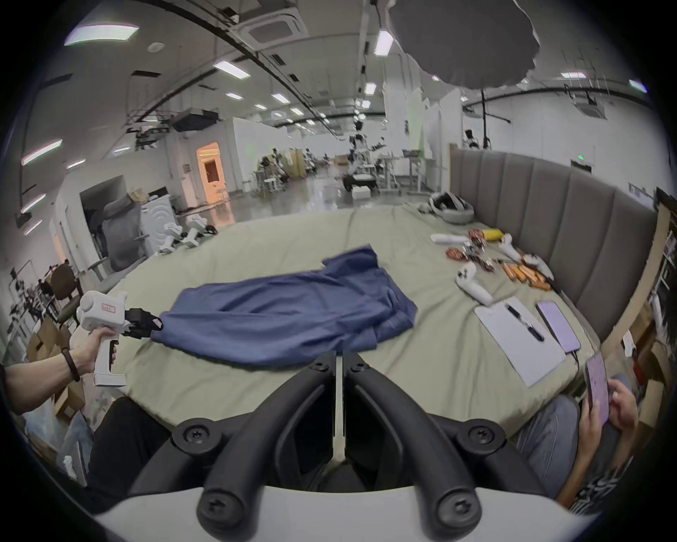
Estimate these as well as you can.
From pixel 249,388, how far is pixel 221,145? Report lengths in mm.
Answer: about 7976 mm
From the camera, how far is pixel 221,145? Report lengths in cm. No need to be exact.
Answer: about 538 cm
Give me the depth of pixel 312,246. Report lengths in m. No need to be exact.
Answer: about 0.72 m
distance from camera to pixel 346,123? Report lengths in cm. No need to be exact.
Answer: about 596 cm
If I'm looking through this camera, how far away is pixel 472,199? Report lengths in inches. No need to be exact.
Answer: about 32 in
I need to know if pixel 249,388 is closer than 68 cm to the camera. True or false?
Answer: true
